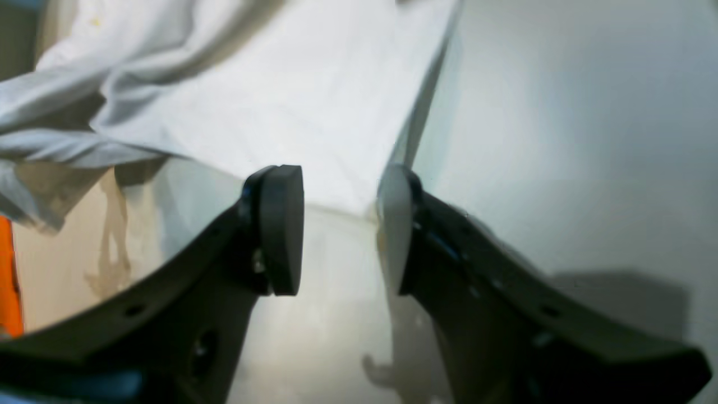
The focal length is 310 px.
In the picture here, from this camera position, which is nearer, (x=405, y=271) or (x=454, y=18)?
(x=405, y=271)

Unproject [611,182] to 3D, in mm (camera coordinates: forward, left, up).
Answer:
(127, -105, 8)

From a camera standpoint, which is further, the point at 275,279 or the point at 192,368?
the point at 275,279

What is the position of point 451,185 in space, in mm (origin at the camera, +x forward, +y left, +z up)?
(159, -49, 9)

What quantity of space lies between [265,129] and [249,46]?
70 millimetres

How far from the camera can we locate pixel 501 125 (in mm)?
149

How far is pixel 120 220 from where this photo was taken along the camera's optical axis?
1.154 ft

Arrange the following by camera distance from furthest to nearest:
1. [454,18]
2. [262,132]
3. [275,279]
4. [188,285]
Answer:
[262,132], [454,18], [275,279], [188,285]

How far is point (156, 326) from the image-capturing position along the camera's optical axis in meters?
0.053

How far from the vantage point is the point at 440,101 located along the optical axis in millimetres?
163

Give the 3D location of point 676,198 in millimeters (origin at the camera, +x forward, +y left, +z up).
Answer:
(116, -122, 2)

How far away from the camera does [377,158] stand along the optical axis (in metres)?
0.180

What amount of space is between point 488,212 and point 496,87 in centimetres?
6.1

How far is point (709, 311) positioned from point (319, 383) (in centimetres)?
19.9

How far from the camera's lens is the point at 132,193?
0.335 m

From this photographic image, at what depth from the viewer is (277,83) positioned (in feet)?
0.730

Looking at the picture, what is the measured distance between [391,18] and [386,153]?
8.0 centimetres

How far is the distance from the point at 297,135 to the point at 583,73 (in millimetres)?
161

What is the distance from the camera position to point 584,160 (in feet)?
0.432

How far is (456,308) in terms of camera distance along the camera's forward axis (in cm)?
7.3

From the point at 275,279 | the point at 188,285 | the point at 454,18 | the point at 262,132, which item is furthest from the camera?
the point at 262,132

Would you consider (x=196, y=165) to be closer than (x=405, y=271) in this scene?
No

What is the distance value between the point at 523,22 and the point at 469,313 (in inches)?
5.73
